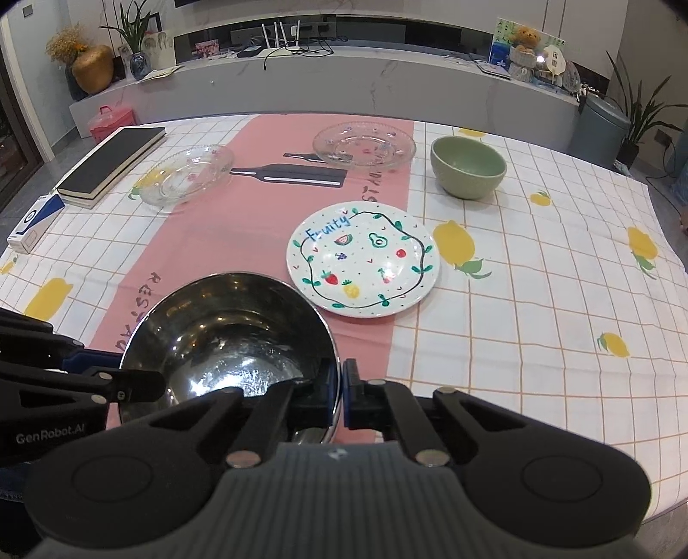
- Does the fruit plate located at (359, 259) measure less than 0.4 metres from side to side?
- yes
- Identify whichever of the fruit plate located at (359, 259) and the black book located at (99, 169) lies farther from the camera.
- the black book
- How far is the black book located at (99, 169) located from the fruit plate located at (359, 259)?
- roughly 49.3 centimetres
